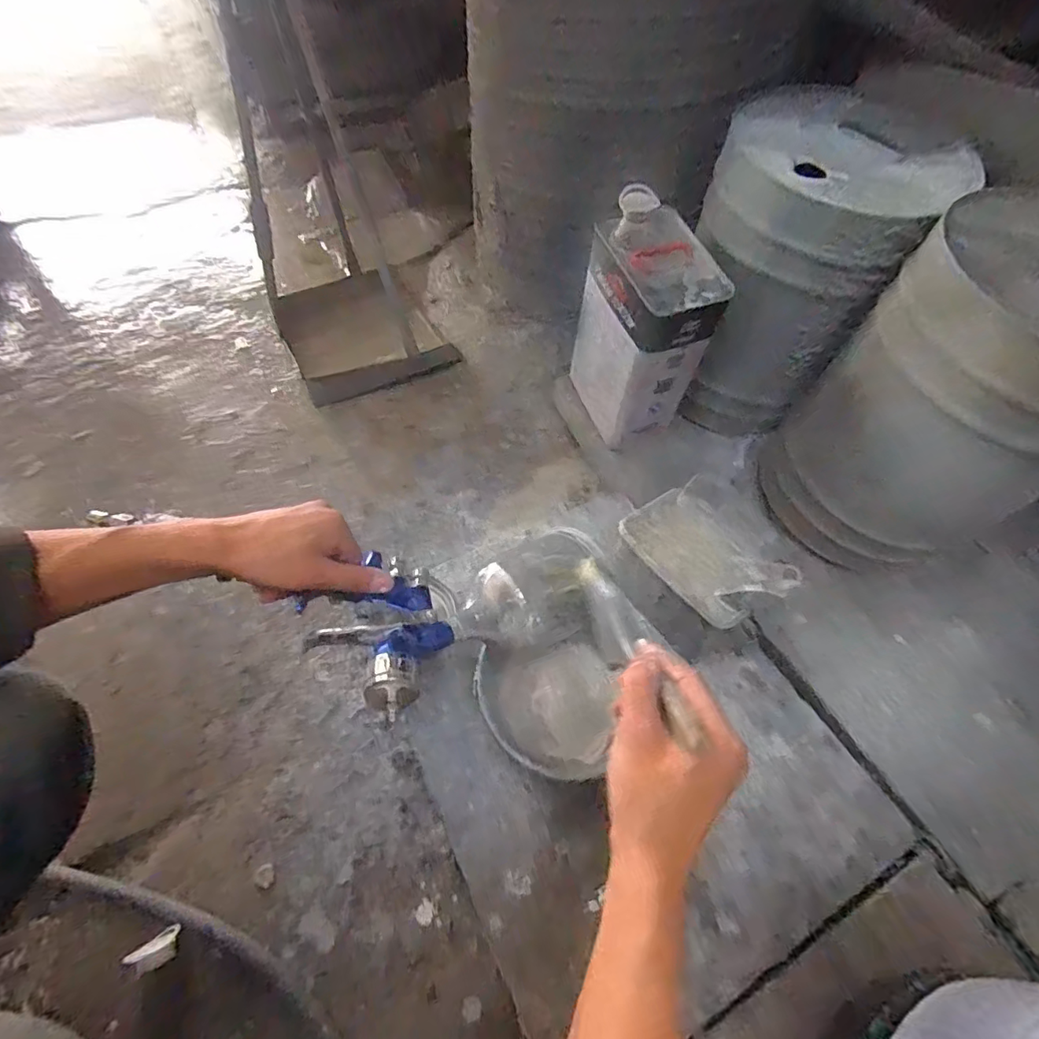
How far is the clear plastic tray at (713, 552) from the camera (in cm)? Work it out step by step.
Edges: (662, 494), (780, 597)
Real span ≈ 16.2 cm
Apparent span = √((780 − 662)² + (597 − 494)²) = 157 px
Focal length ≈ 510 px
Distance = focal length × real span / apparent span = 510 × 16.2 / 157 = 52.6 cm
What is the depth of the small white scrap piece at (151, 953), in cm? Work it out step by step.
Edges: (123, 967), (181, 927)
Real span ≈ 6.5 cm
Apparent span = √((181 − 123)² + (967 − 927)²) = 70 px
Distance = focal length × real span / apparent span = 510 × 6.5 / 70 = 47.4 cm
